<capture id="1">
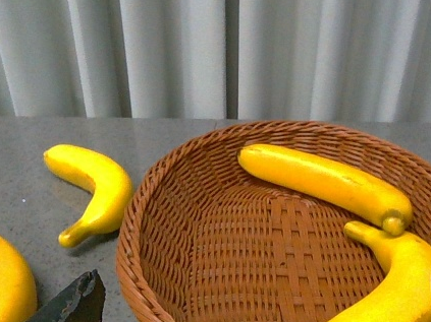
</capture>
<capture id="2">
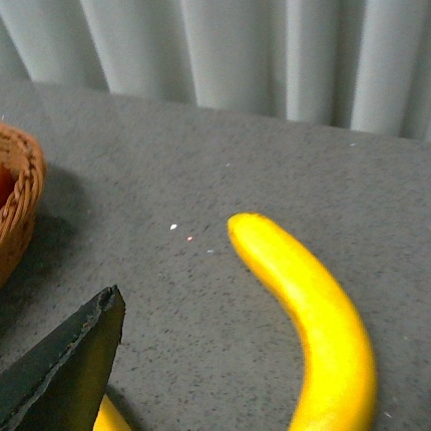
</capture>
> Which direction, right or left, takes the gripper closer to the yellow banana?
Right.
